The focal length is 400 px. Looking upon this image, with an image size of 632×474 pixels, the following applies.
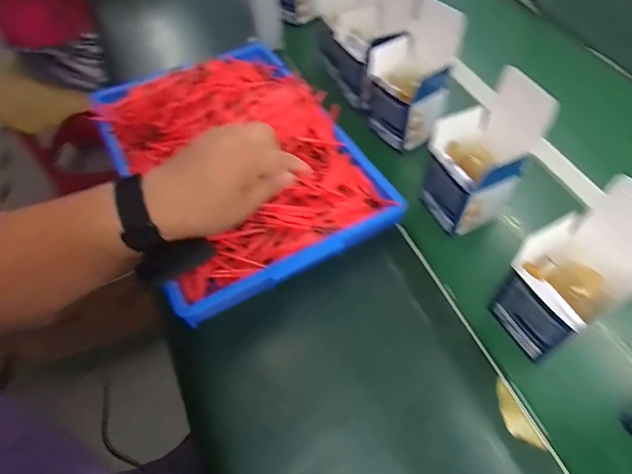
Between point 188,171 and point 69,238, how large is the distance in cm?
11.9

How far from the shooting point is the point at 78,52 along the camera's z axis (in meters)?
1.04

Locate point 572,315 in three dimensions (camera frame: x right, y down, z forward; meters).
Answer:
(0.236, 0.072, 0.349)

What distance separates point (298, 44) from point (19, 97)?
2.607ft

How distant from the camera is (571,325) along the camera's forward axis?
346mm

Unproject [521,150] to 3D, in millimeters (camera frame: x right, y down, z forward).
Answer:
(233, -98, 435)

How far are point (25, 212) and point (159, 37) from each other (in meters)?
0.90

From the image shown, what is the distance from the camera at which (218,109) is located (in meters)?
0.54

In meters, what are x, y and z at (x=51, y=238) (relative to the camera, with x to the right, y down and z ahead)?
(-0.218, 0.001, 0.358)

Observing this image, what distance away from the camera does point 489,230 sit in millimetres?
532

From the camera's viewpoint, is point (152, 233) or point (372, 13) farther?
point (372, 13)

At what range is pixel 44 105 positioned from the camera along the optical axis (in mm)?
1149

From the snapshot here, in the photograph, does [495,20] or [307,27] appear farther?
[495,20]

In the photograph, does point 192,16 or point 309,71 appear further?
point 192,16

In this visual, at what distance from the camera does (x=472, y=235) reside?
0.54m

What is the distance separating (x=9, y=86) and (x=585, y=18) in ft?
5.27

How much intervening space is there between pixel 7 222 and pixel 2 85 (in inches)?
38.31

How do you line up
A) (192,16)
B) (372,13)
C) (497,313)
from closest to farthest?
(497,313) → (372,13) → (192,16)

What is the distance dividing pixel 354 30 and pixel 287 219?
34.9cm

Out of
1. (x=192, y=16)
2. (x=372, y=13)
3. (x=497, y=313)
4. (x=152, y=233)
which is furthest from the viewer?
(x=192, y=16)

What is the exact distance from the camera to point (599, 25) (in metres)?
1.14

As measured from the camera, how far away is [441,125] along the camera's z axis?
0.47 metres

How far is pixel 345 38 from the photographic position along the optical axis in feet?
2.11
